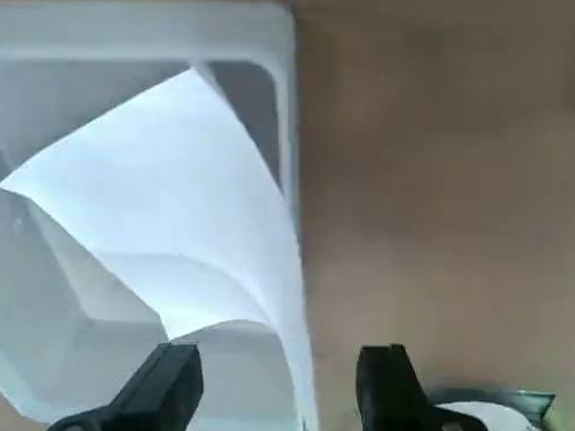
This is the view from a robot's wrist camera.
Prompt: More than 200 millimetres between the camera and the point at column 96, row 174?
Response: yep

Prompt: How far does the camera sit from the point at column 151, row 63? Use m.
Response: about 0.275 metres

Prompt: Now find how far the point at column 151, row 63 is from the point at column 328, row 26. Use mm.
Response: about 110 millimetres

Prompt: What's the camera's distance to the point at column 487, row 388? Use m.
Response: about 0.463 metres

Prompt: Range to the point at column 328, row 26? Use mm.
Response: about 248 millimetres

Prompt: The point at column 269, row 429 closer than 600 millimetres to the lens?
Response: yep

